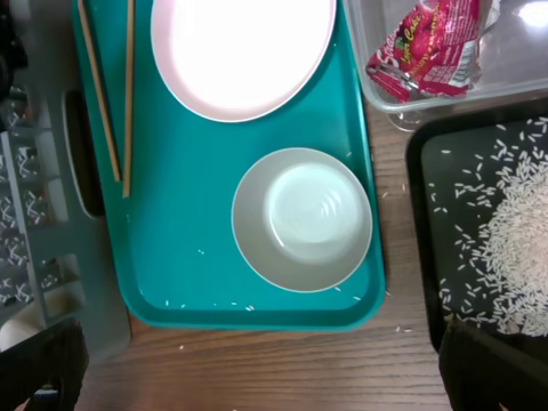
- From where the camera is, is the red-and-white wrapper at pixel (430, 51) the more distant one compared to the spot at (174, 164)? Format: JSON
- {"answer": false}
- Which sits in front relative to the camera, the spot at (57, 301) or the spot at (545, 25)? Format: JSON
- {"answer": "spot at (545, 25)"}
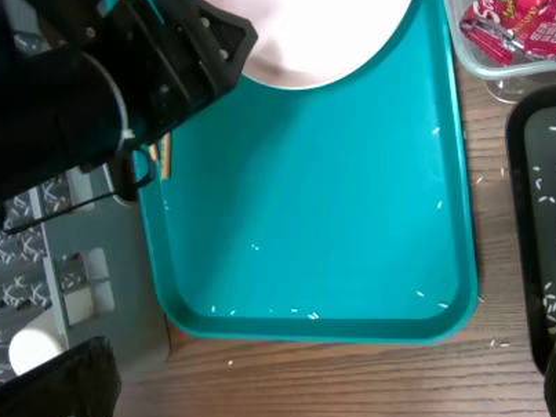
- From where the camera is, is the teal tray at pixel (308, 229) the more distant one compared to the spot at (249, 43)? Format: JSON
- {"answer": true}
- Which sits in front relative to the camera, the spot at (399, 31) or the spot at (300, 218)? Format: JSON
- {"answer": "spot at (399, 31)"}
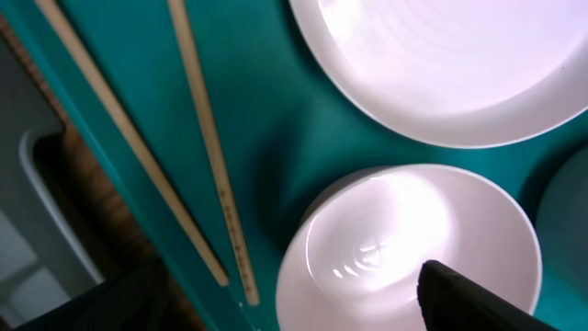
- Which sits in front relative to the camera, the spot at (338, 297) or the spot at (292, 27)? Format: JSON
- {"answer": "spot at (292, 27)"}
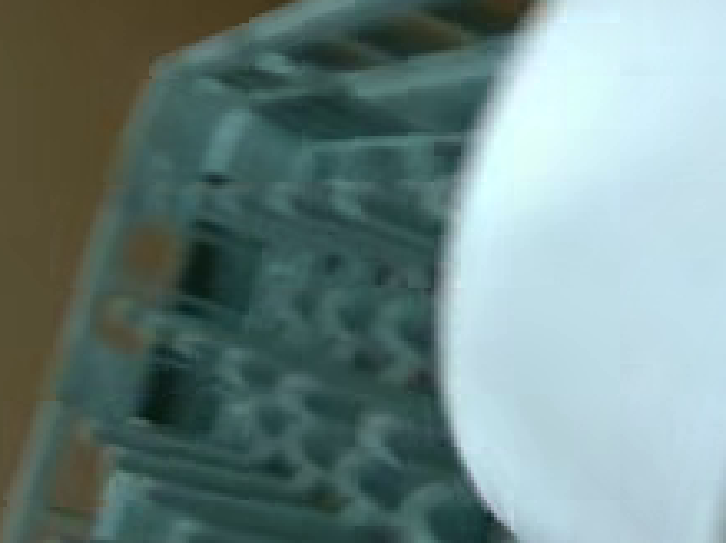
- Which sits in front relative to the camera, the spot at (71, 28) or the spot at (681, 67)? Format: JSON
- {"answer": "spot at (681, 67)"}
